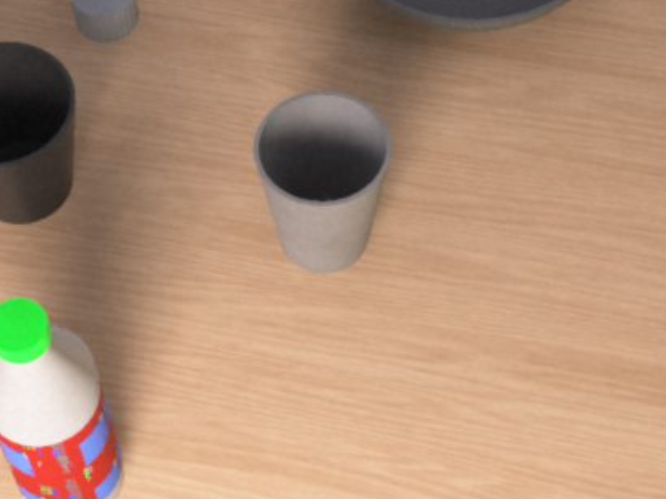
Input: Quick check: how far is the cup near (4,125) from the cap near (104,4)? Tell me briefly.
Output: Best guess: 0.109 meters.
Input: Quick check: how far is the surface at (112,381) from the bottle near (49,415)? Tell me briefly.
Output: Best guess: 0.164 meters.
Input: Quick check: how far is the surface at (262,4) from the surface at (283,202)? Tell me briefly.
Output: Best guess: 0.233 meters.
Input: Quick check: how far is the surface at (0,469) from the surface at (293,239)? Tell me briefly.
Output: Best guess: 0.220 meters.
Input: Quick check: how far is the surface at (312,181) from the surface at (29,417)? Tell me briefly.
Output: Best guess: 0.283 meters.
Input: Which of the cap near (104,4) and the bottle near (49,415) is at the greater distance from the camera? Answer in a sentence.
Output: It's the cap.
